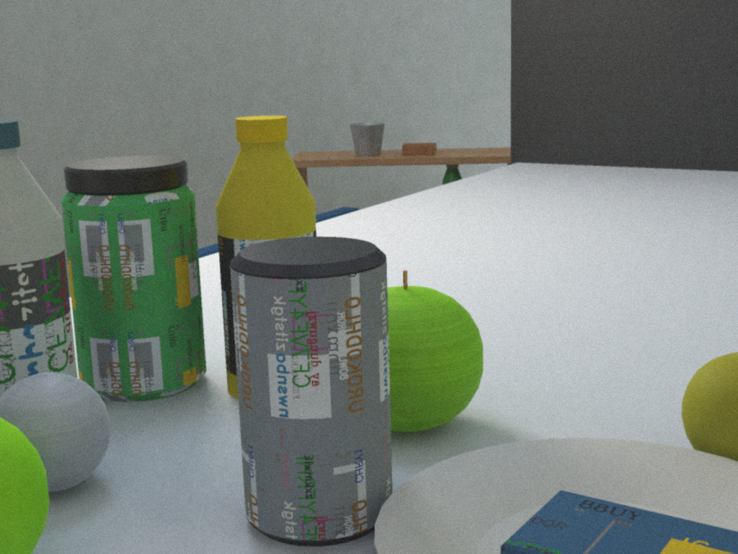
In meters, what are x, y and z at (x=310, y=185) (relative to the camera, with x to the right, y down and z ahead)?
(-0.275, -0.431, 4.761)

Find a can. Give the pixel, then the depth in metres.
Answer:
[313, 387], 0.409 metres

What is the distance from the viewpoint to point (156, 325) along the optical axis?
0.597 metres

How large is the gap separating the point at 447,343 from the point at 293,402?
12.9cm

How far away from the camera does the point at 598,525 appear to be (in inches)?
10.36

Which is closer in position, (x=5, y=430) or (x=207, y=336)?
(x=5, y=430)

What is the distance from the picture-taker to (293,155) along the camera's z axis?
183.86 inches

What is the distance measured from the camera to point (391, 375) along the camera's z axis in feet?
1.681

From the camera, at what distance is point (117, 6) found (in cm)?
398.3

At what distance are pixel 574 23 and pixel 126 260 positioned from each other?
1156 mm

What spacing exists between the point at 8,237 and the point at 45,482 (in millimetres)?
157

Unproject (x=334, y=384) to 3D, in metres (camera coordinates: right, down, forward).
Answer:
(-0.014, 0.044, 0.410)

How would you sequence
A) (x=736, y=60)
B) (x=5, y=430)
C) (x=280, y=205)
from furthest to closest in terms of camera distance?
(x=736, y=60) > (x=280, y=205) > (x=5, y=430)

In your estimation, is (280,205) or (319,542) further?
(280,205)

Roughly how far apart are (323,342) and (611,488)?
15.6 centimetres

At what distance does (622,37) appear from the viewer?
1541 millimetres

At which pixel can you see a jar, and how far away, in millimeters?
(134, 276), 586 millimeters

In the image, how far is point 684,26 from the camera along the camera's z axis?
1.491 m

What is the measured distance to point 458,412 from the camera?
0.537 m
